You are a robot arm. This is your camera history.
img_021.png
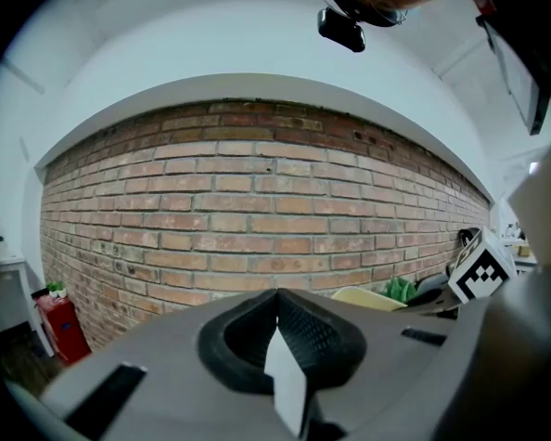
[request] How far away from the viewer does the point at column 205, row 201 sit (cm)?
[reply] 38.1 cm
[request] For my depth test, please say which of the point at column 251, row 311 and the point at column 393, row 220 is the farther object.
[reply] the point at column 393, row 220
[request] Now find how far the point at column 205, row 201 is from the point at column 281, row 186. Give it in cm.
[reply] 22.7 cm
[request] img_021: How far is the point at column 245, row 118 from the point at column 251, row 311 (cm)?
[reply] 52.3 cm
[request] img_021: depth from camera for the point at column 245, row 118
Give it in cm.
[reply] 40.4 cm
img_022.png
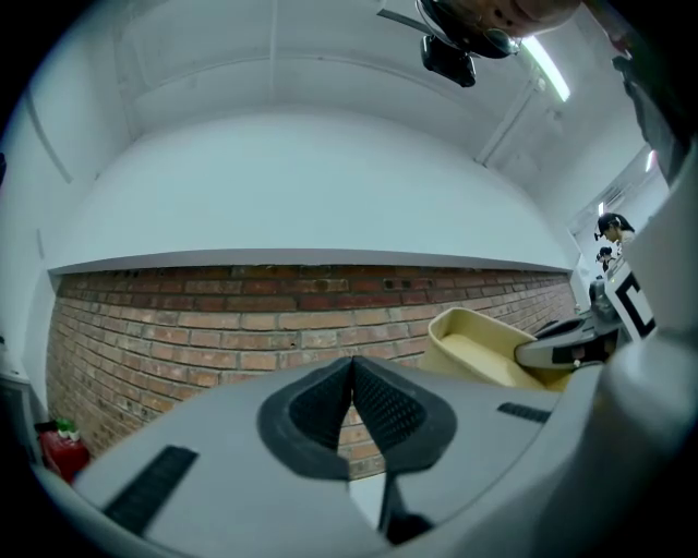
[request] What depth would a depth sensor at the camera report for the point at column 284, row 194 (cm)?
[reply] 49.2 cm
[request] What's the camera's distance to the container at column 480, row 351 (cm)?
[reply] 17.3 cm
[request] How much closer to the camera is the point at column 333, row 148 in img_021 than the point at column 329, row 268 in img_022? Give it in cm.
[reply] 13.9 cm
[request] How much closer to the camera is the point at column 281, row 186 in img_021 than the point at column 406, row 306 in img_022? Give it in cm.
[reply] 16.1 cm
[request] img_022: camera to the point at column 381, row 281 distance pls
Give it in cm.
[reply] 58.9 cm
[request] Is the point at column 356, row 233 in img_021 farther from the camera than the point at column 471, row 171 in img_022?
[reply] nope
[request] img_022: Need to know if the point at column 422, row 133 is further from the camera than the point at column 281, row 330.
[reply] yep
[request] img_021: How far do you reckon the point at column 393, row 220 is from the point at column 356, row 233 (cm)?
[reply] 19.3 cm
